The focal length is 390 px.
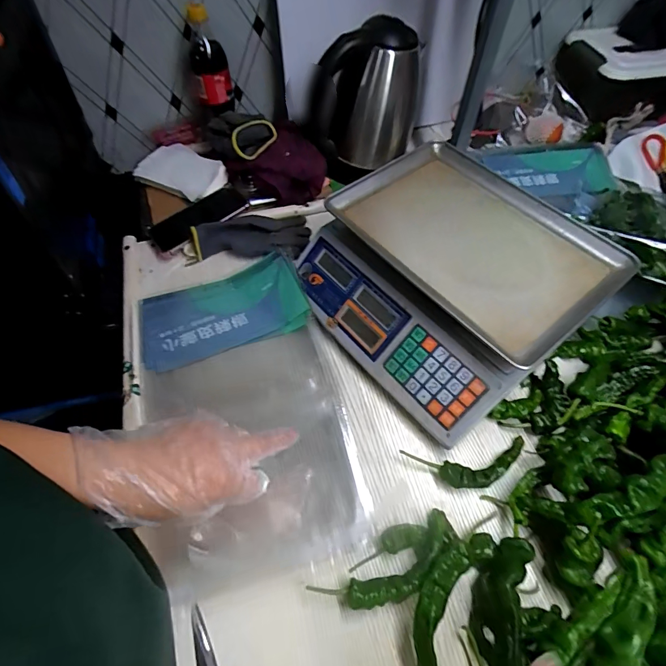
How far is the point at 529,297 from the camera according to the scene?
46.0 cm

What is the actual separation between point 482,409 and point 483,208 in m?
0.28

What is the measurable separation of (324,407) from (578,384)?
30.9 centimetres

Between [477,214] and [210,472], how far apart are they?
45.4 centimetres

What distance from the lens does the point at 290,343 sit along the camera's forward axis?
0.55 meters

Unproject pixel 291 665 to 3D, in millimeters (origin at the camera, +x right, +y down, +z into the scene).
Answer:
(-39, 313, 366)

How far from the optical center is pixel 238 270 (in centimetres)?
63.2

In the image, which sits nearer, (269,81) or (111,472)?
(111,472)

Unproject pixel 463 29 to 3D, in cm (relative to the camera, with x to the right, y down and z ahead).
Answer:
(24.4, -56.7, 72.7)

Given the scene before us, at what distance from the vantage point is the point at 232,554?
410mm

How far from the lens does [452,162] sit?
0.56 m

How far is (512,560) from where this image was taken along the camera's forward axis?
367mm

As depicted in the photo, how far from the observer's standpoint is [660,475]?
0.35 meters

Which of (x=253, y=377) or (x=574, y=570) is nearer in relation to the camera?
(x=574, y=570)

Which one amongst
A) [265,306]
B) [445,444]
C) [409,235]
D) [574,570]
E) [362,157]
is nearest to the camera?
[574,570]

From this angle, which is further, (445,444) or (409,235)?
(409,235)

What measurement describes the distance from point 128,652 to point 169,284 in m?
0.49

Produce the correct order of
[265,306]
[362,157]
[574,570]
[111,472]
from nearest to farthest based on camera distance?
[111,472], [574,570], [265,306], [362,157]

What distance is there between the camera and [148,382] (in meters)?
0.53

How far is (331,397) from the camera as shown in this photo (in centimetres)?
50.3

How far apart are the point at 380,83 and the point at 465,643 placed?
0.73 metres

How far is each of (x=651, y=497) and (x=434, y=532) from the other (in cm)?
19.8

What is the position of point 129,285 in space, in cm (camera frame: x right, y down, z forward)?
(-31.7, -7.5, 61.3)
